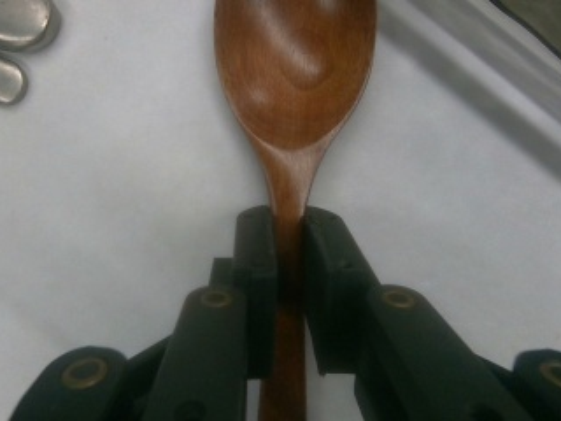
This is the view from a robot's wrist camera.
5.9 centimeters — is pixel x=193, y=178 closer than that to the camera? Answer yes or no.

No

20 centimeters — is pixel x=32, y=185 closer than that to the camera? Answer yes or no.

Yes

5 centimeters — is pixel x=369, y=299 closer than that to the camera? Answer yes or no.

No

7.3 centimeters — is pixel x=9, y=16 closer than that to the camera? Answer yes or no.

No

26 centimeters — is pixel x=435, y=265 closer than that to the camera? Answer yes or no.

Yes

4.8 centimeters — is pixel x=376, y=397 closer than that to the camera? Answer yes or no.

No

